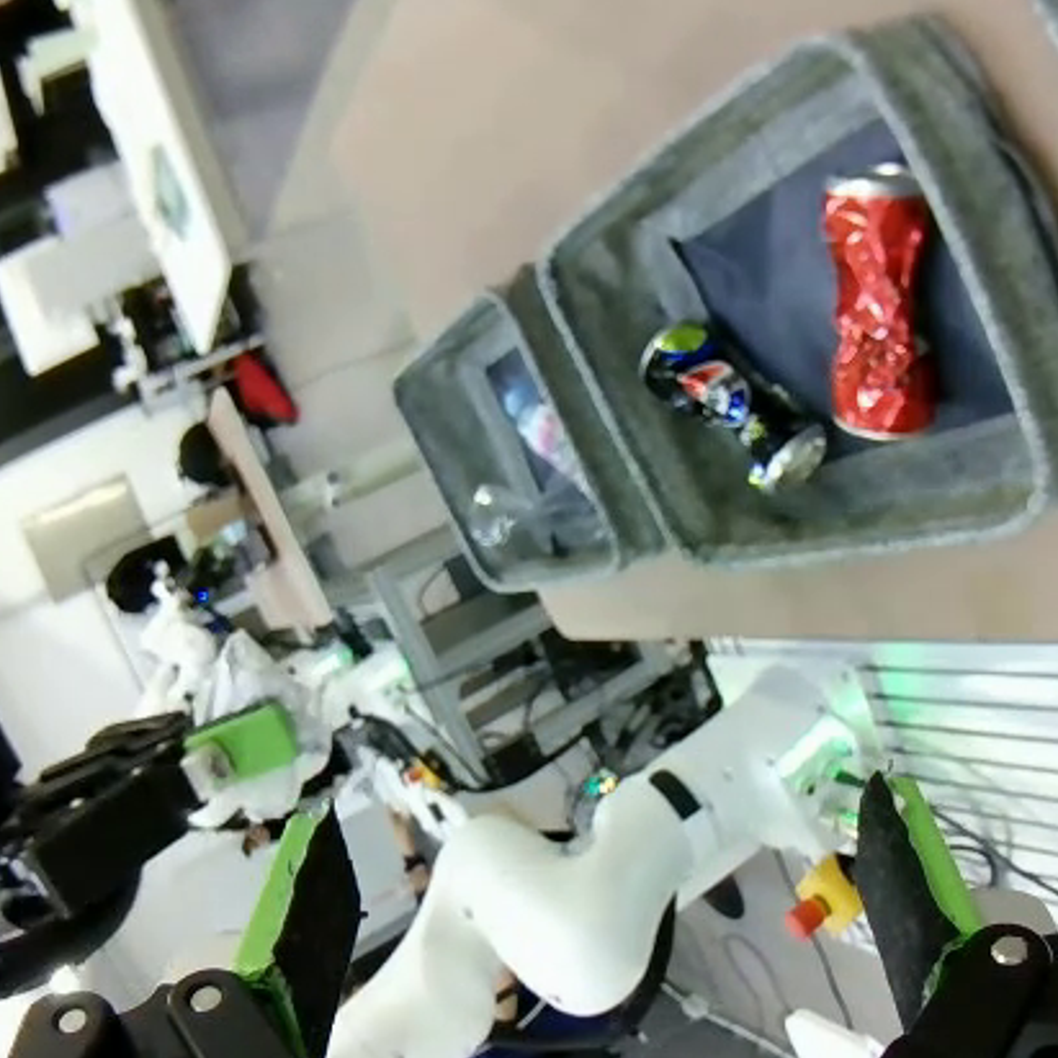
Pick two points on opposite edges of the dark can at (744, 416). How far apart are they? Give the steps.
Real size ≈ 12.0 cm
Edge pixels: (657, 335), (808, 475)
Size in the image = √((808 - 657)² + (475 - 335)²) = 206 px
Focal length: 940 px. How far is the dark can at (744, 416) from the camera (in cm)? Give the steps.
Distance = focal length × real size / size in the image = 940 × 12.0 / 206 = 54.8 cm
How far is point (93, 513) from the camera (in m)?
5.389
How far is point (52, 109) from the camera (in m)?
5.204
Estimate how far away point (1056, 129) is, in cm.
32.6
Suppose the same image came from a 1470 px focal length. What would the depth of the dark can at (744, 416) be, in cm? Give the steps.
Distance = focal length × real size / size in the image = 1470 × 12.0 / 206 = 85.6 cm
